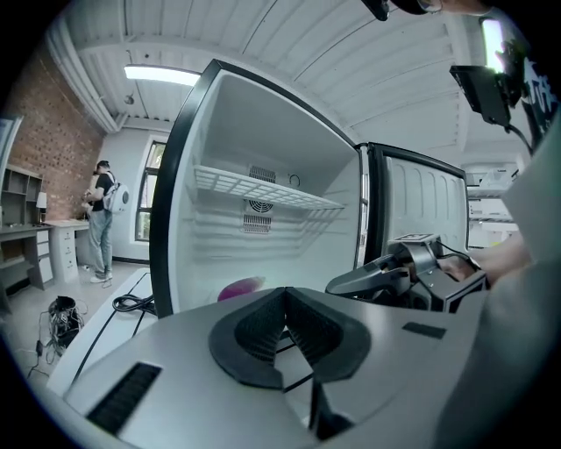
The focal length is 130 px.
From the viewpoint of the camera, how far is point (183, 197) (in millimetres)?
149

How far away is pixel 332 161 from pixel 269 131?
0.797ft

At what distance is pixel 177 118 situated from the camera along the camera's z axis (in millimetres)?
112

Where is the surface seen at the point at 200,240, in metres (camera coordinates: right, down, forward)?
(-0.233, 0.046, 0.344)

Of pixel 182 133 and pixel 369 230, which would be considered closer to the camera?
pixel 182 133

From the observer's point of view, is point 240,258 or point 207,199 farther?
point 240,258

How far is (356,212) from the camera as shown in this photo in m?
0.366

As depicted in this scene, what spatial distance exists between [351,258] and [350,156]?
32.3cm

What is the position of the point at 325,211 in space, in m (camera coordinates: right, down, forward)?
(0.159, -0.046, 0.461)

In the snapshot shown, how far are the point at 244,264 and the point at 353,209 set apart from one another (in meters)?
0.393

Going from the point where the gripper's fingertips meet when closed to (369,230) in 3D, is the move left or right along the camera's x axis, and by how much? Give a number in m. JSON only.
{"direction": "right", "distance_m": 0.238}

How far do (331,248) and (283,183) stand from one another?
0.959ft

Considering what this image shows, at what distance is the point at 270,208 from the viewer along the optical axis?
458 mm

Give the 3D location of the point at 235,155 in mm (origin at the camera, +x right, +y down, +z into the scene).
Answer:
(-139, -209, 363)

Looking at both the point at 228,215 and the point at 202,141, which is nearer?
the point at 202,141

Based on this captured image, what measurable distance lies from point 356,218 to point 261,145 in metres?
0.350

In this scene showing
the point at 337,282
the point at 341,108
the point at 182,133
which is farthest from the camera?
the point at 341,108

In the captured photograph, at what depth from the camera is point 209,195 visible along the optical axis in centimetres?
34.0

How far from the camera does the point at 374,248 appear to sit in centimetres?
31.6

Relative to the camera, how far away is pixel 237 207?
398mm

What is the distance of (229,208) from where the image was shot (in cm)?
38.4

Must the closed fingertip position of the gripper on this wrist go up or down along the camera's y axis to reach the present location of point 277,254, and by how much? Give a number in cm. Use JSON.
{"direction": "down", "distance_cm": 6.2}

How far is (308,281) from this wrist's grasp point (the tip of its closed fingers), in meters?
0.428

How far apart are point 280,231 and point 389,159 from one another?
44.3 cm

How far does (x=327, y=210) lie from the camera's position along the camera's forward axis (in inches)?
17.85

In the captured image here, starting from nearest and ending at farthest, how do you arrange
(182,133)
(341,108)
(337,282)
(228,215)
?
(182,133), (337,282), (228,215), (341,108)

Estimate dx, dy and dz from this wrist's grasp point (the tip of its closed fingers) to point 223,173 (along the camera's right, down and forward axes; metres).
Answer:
(-0.105, -0.139, 0.093)
